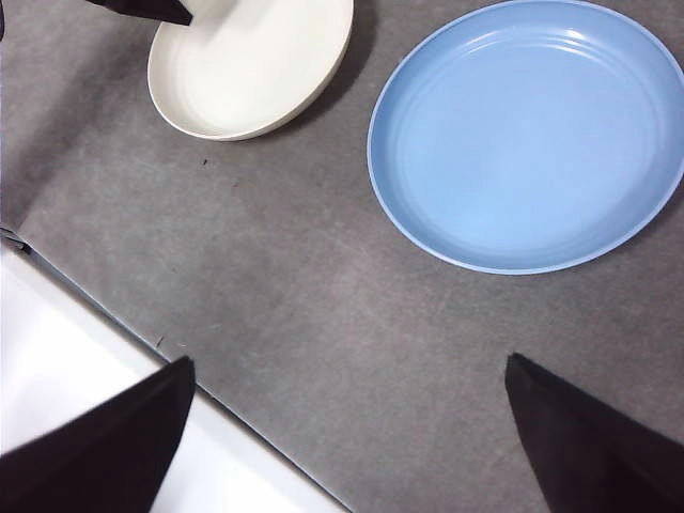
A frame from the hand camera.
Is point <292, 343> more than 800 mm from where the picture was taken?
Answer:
No
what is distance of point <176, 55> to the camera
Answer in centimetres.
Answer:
45.6 cm
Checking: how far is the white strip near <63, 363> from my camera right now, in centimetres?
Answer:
40.8 cm
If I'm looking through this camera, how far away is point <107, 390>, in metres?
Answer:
0.386 m
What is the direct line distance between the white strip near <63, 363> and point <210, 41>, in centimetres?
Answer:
31.9 cm
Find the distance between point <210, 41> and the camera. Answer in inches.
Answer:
18.1 in
